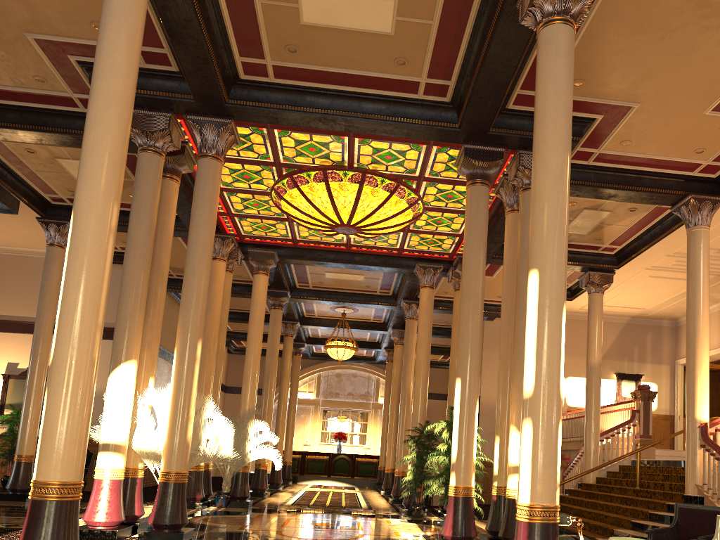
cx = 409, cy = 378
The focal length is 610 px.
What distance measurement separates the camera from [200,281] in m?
8.48

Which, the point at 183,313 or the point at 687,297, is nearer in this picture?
the point at 183,313

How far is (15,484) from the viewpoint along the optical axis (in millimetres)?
12283

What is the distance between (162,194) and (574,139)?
6.22 meters

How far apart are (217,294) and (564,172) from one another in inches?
375

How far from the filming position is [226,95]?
324 inches

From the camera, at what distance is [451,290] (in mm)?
17788

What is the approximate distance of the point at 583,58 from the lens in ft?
24.5

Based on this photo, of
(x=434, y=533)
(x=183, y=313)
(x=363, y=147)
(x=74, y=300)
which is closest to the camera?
(x=74, y=300)

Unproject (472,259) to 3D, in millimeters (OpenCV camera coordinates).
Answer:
(919, -1736, 8911)

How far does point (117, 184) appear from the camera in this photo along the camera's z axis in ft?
17.0

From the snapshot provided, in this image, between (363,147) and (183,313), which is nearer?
(183,313)

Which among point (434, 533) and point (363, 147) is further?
point (434, 533)

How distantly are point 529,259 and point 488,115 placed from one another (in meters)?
3.69

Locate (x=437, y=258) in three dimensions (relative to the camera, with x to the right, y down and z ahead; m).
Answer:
(0.68, -2.94, 14.92)

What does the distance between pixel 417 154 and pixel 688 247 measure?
4863 mm

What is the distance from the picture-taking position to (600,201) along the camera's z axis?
37.4 feet

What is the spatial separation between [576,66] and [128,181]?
8439mm

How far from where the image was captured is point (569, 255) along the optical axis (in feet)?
46.2

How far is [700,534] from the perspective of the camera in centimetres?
672

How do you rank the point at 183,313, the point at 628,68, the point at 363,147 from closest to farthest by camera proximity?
the point at 628,68 < the point at 183,313 < the point at 363,147

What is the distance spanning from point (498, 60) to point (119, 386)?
6263 mm

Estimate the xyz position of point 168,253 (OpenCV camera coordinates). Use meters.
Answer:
(-3.71, -1.93, 9.40)
